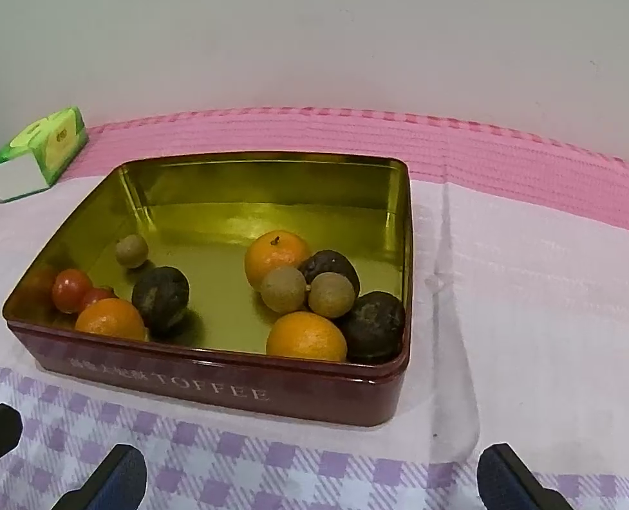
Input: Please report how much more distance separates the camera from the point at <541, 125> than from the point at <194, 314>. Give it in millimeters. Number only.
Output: 176
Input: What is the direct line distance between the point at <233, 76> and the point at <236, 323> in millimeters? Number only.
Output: 368
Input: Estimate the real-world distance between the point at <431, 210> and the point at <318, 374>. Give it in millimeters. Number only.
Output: 199
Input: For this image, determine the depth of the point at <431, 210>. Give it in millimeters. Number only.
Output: 308
